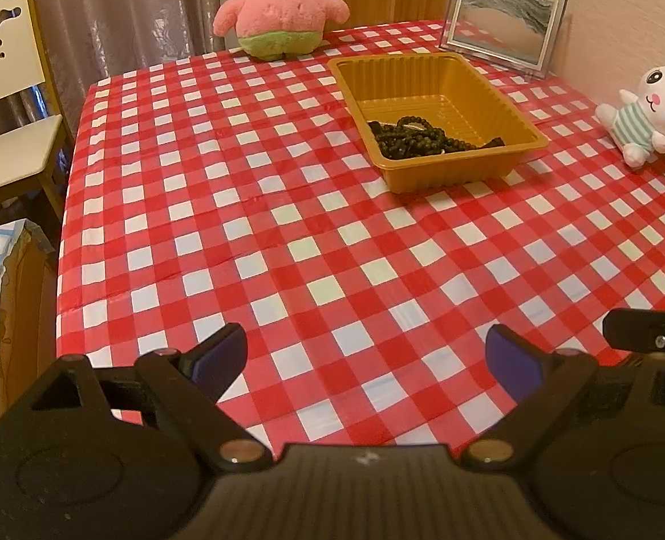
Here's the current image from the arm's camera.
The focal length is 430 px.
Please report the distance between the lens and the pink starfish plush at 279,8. 60.6 cm.
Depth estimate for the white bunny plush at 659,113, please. Looks like 41.7 cm.
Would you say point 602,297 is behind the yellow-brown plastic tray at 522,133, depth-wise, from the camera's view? No
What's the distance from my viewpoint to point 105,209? Close to 44.8 cm.
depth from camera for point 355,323 Estimated at 35.8 cm.
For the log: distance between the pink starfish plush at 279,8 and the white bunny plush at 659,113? Just about 61.1 cm.
